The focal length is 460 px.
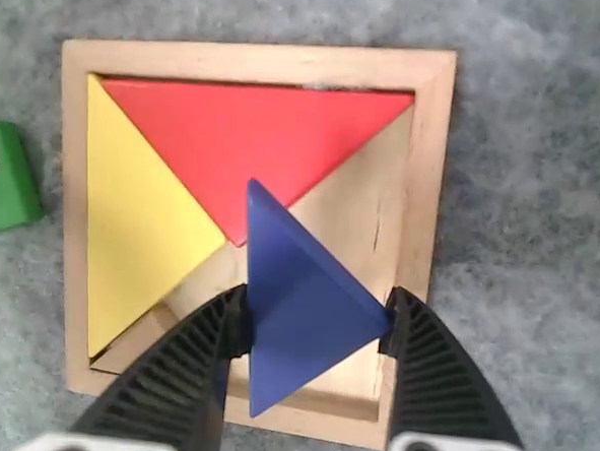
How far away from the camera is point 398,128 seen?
0.139m

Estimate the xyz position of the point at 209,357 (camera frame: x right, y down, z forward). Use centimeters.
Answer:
(-2.0, 2.9, 10.1)

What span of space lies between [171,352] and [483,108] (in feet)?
0.357

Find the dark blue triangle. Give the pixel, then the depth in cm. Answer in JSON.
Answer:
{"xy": [300, 314], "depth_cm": 11.8}

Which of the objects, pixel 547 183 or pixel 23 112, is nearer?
pixel 547 183

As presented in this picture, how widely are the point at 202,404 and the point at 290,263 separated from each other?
0.126 feet

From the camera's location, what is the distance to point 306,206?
5.93 inches

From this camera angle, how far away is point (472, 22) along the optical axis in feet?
0.437

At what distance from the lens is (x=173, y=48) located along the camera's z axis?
14.7 cm

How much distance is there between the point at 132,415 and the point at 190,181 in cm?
8.3

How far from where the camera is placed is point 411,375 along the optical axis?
0.313 feet

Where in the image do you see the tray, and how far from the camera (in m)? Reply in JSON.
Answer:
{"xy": [434, 188], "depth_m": 0.140}

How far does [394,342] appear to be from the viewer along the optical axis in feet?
0.368

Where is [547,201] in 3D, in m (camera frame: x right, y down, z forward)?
(0.072, -0.007, 0.137)

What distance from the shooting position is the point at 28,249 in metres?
0.180

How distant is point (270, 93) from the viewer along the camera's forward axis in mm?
140

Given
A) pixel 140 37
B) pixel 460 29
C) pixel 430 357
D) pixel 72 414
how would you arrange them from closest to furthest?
pixel 430 357, pixel 460 29, pixel 140 37, pixel 72 414

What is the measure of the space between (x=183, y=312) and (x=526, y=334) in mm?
115

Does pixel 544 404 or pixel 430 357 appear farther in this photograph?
pixel 544 404
